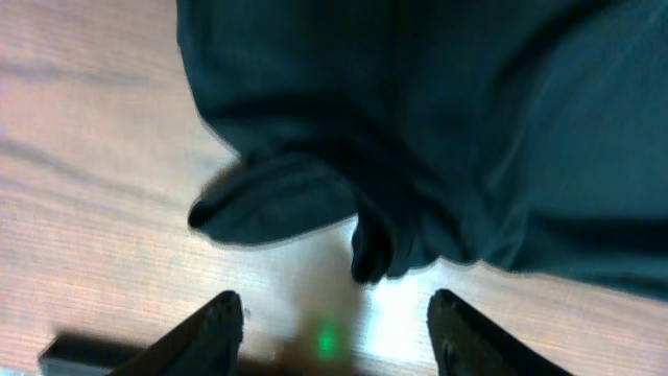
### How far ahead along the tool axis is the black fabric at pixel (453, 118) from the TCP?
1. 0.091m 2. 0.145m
1. 0.091m

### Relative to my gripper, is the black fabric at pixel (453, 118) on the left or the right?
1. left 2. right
2. right

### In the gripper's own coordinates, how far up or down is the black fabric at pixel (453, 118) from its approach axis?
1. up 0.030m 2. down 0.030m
1. up 0.030m

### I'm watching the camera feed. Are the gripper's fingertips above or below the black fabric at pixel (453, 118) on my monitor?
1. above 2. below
2. below

